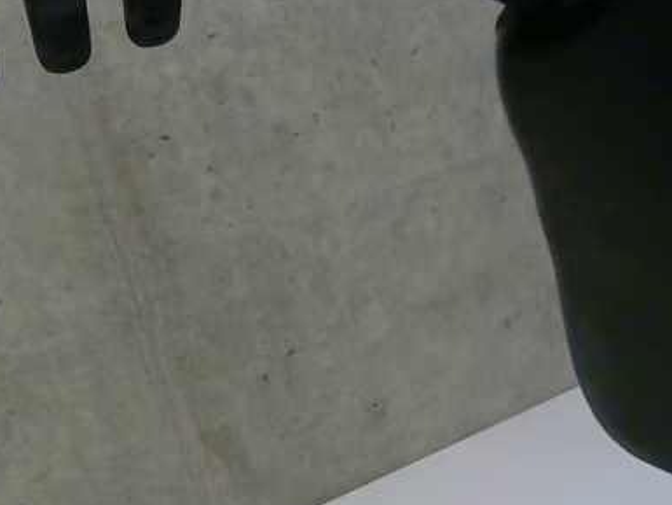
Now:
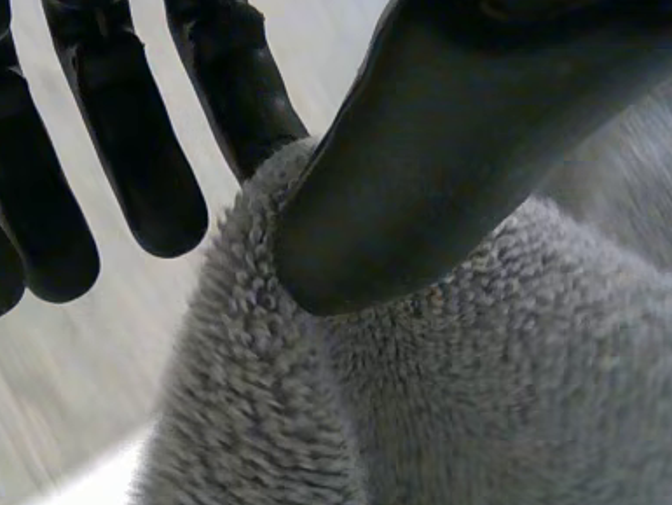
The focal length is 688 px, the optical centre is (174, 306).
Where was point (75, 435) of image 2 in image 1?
[256, 495]
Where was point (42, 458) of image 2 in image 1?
out of view
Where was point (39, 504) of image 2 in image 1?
out of view
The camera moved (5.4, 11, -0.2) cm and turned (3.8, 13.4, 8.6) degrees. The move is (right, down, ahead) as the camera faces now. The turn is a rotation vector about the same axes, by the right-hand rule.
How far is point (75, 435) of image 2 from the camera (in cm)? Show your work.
Same point in image 1: (256, 495)
Lens distortion: small
Corrected for the turn = (256, 495) rotated by (-3.8, -13.4, -8.6) degrees = (126, 541)
Disparity in y = 541 - 435 = 106 px
Pixels from centre = 541 - 306 = 235 px
Depth = (focal length * move down - pixels from centre * move ahead) / disparity = (688 * 11 - 235 * (-0.2)) / 106 = (7568 - (-47)) / 106 = 7615 / 106 = 71.8 cm
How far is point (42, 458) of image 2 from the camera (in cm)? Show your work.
Same point in image 1: out of view, so can't triangulate
Depth by eye: about 70.2 cm
